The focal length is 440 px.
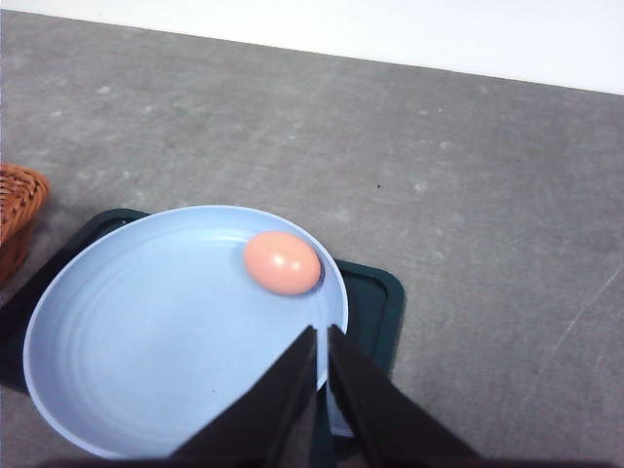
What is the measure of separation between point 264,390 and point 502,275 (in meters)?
0.310

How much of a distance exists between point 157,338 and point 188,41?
53.5 centimetres

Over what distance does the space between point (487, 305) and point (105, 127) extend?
0.436m

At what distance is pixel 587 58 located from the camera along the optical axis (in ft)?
1.852

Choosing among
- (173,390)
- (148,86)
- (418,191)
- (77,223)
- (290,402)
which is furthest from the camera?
(148,86)

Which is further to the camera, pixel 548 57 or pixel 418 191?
pixel 548 57

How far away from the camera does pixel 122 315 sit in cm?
30.7

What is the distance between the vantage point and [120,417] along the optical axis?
0.255 metres

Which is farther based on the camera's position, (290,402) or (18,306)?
(18,306)

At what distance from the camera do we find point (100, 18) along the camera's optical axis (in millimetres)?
720

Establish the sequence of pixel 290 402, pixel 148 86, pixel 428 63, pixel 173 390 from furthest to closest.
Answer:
pixel 428 63
pixel 148 86
pixel 173 390
pixel 290 402

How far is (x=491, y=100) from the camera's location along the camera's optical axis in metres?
0.563

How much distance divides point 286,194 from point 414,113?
0.710ft

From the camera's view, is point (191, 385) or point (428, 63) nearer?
point (191, 385)

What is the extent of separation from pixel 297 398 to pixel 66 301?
0.894 feet

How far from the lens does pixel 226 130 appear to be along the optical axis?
499 mm

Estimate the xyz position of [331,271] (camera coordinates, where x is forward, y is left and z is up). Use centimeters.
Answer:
(31.5, -0.8, -2.8)

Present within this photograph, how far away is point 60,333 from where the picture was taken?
11.25 inches

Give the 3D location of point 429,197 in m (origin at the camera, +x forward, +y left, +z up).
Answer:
(0.422, -0.104, 0.034)

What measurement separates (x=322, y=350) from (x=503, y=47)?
0.599 m

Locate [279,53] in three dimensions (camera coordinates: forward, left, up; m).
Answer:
(0.654, 0.061, 0.266)

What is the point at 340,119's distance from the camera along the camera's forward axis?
1.711ft

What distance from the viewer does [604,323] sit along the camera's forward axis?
32.3cm
